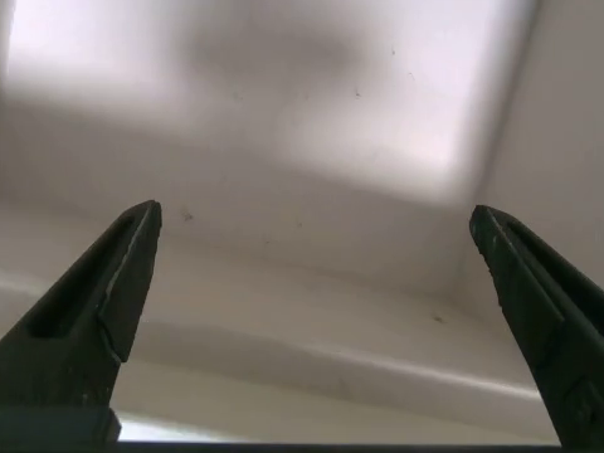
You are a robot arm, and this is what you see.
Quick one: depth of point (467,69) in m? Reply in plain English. Looking through the camera, point (467,69) is about 0.285 m away.
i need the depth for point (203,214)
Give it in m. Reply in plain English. Looking through the camera, point (203,214) is about 0.274 m away.
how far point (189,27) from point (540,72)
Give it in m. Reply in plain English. The segment joining point (189,27) and point (540,72) has a length of 0.216 m.
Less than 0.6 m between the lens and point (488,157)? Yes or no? yes
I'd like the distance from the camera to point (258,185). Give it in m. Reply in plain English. Relative to the camera, point (258,185) sits at a depth of 0.276 m.
